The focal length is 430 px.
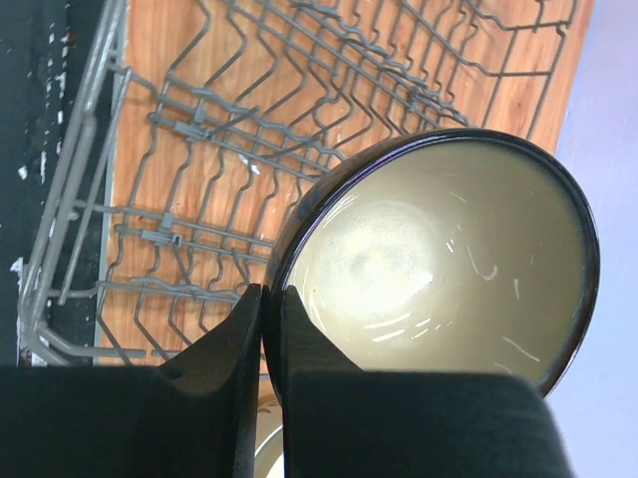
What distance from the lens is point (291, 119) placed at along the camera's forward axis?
38.5 cm

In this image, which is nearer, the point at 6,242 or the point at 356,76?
the point at 6,242

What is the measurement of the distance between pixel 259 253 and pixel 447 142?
27.7 centimetres

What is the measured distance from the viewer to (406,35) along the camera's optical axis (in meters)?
0.452

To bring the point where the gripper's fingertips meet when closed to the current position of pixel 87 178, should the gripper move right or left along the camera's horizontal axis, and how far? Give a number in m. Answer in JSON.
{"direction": "left", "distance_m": 0.146}

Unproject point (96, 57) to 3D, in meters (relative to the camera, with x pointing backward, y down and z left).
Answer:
(-0.272, -0.121, 0.148)

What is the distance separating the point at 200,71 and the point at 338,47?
142 mm

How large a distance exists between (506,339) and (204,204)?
0.244 meters

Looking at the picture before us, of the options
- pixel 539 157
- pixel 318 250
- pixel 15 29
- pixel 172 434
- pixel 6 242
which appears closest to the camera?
pixel 172 434

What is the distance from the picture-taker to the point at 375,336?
0.192 metres

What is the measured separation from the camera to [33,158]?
0.264m

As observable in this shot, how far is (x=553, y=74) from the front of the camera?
0.675 m

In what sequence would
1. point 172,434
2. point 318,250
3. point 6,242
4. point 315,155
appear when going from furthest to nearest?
point 315,155 → point 6,242 → point 318,250 → point 172,434

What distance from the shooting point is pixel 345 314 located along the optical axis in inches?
7.43

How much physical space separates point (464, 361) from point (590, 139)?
26.50 inches

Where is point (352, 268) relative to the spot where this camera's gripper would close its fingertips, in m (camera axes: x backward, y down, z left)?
(-0.041, -0.006, -0.030)

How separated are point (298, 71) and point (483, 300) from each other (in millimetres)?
271

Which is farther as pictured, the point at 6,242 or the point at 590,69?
the point at 590,69

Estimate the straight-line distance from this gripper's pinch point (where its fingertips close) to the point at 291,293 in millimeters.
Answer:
21

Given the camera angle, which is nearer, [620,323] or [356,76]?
[356,76]

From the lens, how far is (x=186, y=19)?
304 mm

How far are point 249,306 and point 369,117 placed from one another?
14.44 inches

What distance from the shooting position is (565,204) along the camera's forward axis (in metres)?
0.152

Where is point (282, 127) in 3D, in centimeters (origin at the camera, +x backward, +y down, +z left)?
(-38.0, -9.9, 3.3)

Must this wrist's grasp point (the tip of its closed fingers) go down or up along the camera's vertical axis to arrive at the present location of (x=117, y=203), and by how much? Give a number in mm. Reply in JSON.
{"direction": "up", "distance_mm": 44}

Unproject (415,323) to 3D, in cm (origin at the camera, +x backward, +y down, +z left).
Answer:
(-19.7, 3.8, -4.3)

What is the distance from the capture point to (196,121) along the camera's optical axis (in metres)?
0.325
